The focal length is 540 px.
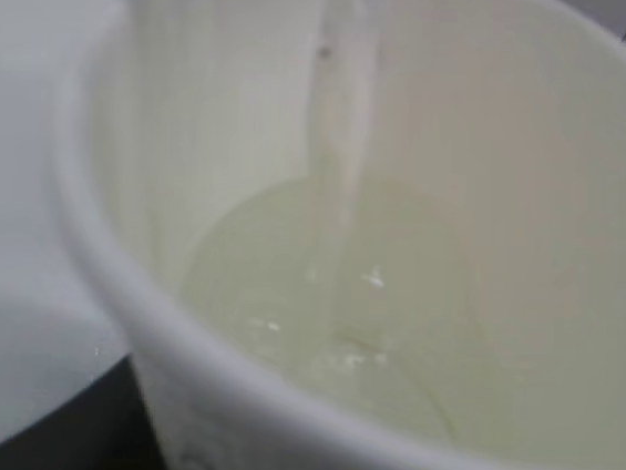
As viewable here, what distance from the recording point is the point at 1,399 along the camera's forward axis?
178 millimetres

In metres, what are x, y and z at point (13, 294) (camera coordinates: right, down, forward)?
(-0.110, 0.022, 0.203)

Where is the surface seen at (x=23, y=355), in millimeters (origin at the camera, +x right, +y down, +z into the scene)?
(-98, 40, 188)

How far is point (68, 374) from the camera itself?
0.185 metres

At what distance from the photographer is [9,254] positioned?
0.215m

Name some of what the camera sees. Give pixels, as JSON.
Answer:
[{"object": "shallow pool", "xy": [327, 307]}]

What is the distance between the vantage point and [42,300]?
20.3 cm

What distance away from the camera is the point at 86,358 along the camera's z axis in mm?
190

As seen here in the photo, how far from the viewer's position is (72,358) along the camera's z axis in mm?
189

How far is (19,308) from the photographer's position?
200 mm

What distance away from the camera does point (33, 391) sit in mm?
181
